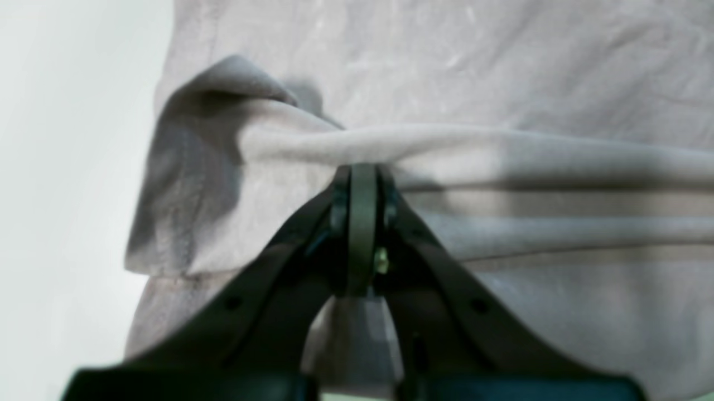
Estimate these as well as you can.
Give the depth of the point at column 511, row 363 relative to the camera. (in mm) Format: JSON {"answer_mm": 51}
How big is the depth gap between the point at column 408, row 239 and the point at column 487, row 304? (in mm) Format: JSON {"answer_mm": 21}
Taking the point at column 273, row 280 as the reference, how far behind it is the point at column 318, row 220 in depth? (in mm) Format: JSON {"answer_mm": 21}
Camera distance of the point at column 488, row 302? (in mm) Format: JSON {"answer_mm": 63}
